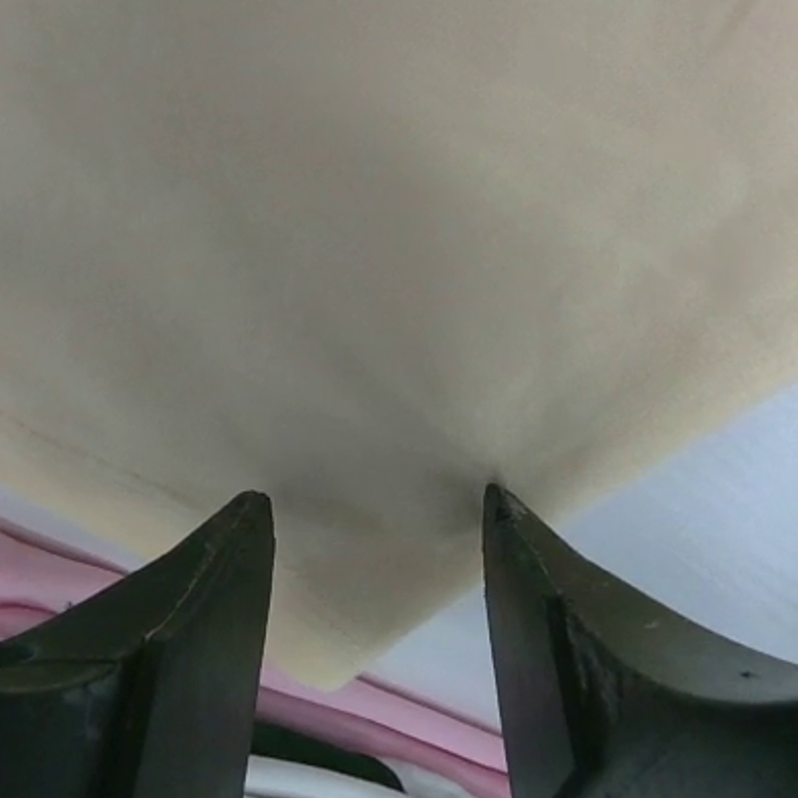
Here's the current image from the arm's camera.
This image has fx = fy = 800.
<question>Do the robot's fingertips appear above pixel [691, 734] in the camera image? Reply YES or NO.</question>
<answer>YES</answer>
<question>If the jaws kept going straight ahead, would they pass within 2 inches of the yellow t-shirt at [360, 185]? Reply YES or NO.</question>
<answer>NO</answer>
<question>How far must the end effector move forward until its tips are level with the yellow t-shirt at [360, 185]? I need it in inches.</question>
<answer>0.6 inches</answer>
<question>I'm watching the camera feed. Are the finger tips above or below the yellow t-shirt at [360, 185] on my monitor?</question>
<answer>below</answer>
